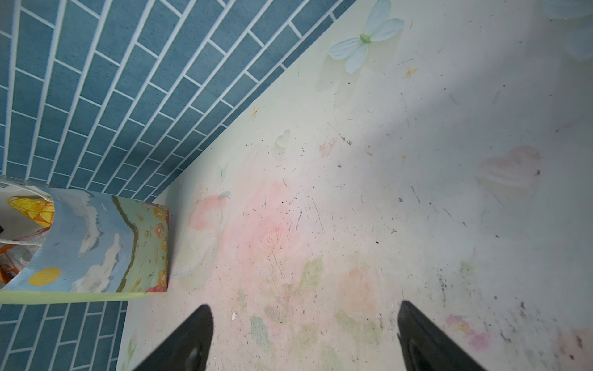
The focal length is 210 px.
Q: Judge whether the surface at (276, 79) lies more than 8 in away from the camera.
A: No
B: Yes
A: B
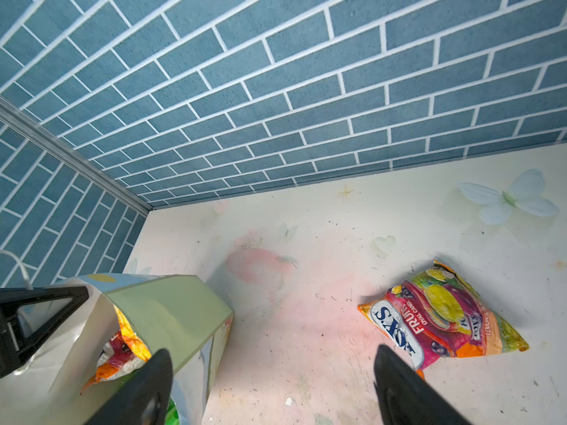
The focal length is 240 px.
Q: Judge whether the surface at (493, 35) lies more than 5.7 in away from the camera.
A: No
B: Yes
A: B
